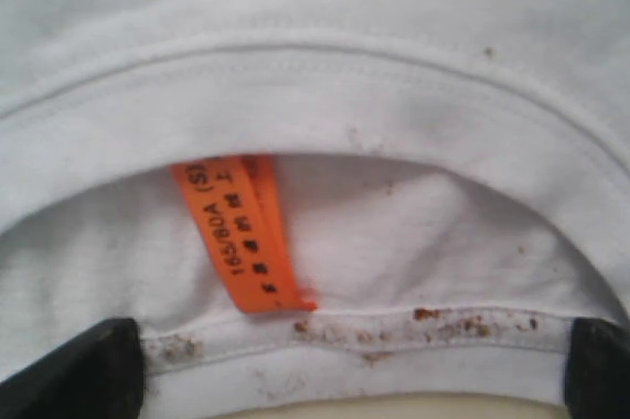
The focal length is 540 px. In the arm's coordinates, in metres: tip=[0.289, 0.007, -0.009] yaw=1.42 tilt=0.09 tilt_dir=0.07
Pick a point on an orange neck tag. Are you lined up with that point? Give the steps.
Orange neck tag: at (248, 237)
Going straight down, the gripper lands at: (358, 357)
Offset right in the picture ~ -0.021 m
Offset up in the picture ~ 0.031 m
Picture right, in the arm's axes = (cos(yaw), sin(yaw)) = (cos(1.42), sin(1.42)) = (0.150, 0.989)
Picture up, in the arm's axes = (-sin(yaw), cos(yaw)) = (-0.989, 0.150)
Move = offset right * picture right + offset up * picture up = -0.021 * (0.150, 0.989) + 0.031 * (-0.989, 0.150) = (-0.034, -0.016) m
New position = tip + move = (0.289, 0.007) + (-0.034, -0.016) = (0.255, -0.009) m
Distance to move = sqrt((-0.034)**2 + (-0.016)**2) = 0.038 m
Lined up (within 0.02 m)? 0.038 >= 0.02, so no
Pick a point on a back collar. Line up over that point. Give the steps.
Back collar: at (364, 353)
Going straight down, the gripper lands at: (358, 357)
Offset right in the picture ~ 0.002 m
Offset up in the picture ~ 0.003 m
Picture right, in the arm's axes = (cos(yaw), sin(yaw)) = (cos(1.42), sin(1.42)) = (0.150, 0.989)
Picture up, in the arm's axes = (-sin(yaw), cos(yaw)) = (-0.989, 0.150)
Move = offset right * picture right + offset up * picture up = 0.002 * (0.150, 0.989) + 0.003 * (-0.989, 0.150) = (-0.003, 0.002) m
New position = tip + move = (0.289, 0.007) + (-0.003, 0.002) = (0.286, 0.009) m
Distance to move = sqrt((-0.003)**2 + 0.002**2) = 0.004 m
Lined up before moving (within 0.02 m)? 0.004 < 0.02, so yes
